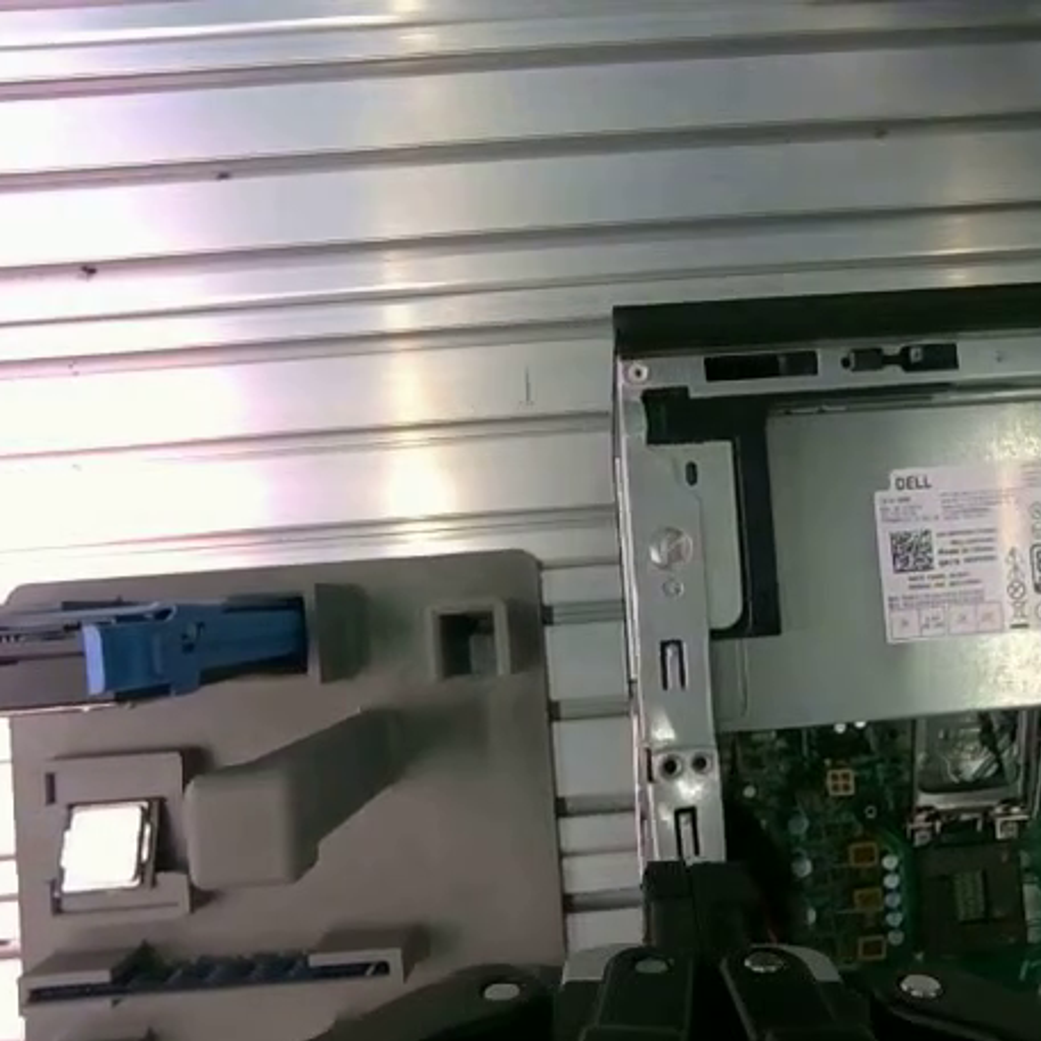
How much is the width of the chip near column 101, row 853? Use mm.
about 36 mm
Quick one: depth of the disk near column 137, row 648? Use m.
about 0.218 m
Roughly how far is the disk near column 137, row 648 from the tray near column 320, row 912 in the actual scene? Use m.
about 0.188 m
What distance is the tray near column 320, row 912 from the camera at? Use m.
about 0.362 m
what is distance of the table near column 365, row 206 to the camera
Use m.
about 0.384 m
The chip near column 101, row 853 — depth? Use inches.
about 13.9 in
